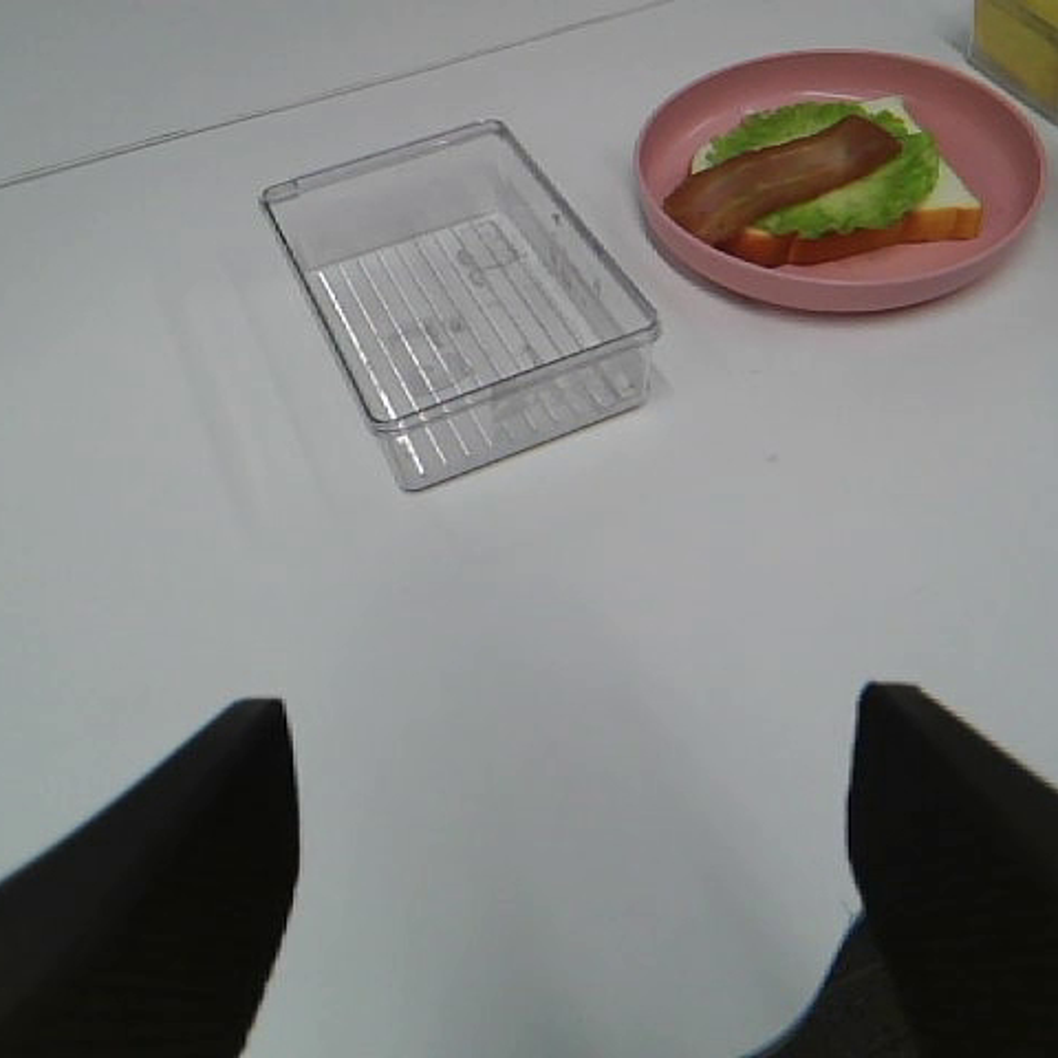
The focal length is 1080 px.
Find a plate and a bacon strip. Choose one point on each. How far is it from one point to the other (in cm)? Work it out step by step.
Plate: at (988, 142), depth ≈ 58.9 cm
Bacon strip: at (717, 199), depth ≈ 54.8 cm
Offset across the image ≈ 15.6 cm
Depth offset = 58.9 − 54.8 = 4.1 cm
Distance = √(offset across the image² + depth offset²) = √(15.6² + 4.1²) = 16.1 cm
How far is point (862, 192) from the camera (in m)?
0.550
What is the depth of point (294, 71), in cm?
72.0
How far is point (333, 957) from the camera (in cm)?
34.8
